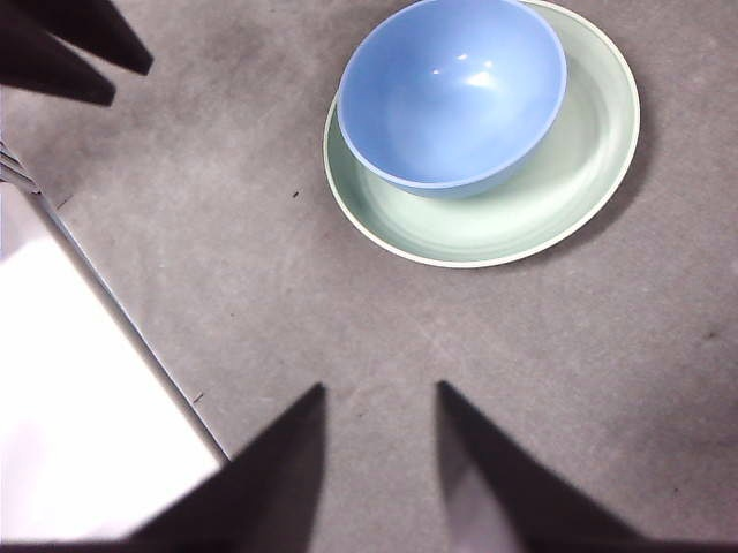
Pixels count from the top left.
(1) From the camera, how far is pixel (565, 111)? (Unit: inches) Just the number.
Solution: 13.8
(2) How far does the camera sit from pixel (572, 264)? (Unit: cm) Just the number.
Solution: 31.8
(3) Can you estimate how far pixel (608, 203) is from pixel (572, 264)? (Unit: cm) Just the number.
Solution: 4.6
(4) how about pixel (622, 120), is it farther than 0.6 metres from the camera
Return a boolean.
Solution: False
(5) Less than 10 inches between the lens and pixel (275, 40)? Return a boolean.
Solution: False
